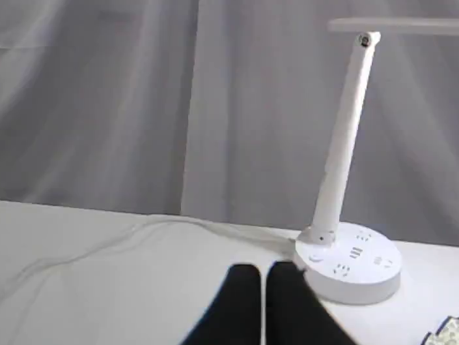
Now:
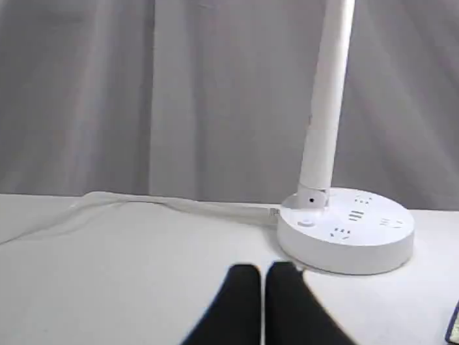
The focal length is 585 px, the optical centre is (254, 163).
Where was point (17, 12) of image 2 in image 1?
[74, 10]
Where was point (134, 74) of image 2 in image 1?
[175, 72]
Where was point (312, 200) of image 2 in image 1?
[321, 238]
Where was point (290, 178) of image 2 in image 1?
[310, 173]
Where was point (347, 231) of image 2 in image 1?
[347, 268]
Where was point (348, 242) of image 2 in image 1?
[347, 280]
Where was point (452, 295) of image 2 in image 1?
[422, 330]
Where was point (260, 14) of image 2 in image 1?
[292, 27]
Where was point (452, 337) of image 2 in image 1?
out of view
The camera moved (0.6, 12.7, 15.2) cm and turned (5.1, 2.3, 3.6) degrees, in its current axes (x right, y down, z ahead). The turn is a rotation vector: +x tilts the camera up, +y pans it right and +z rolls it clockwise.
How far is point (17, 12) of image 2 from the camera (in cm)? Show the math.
In image 1: (74, 10)
Lens distortion: small
Corrected for the turn = (74, 10) rotated by (-5.1, -2.3, -3.6) degrees = (44, 75)
Shift in y = 75 - 12 = 63 px
Pixels from centre = 75 - 163 = -88 px
Depth = (focal length · move down - pixels from centre · move ahead) / shift = (585 · 12.7 - (-88) · 15.2) / 63 = (7429.5 - (-1337.6)) / 63 = 8767.1 / 63 = 139.2 cm
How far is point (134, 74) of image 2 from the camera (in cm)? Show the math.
In image 1: (175, 72)
Lens distortion: small
Corrected for the turn = (175, 72) rotated by (-5.1, -2.3, -3.6) degrees = (148, 130)
Shift in y = 130 - 74 = 56 px
Pixels from centre = 130 - 163 = -33 px
Depth = (focal length · move down - pixels from centre · move ahead) / shift = (585 · 12.7 - (-33) · 15.2) / 56 = (7429.5 - (-501.6)) / 56 = 7931.1 / 56 = 141.6 cm
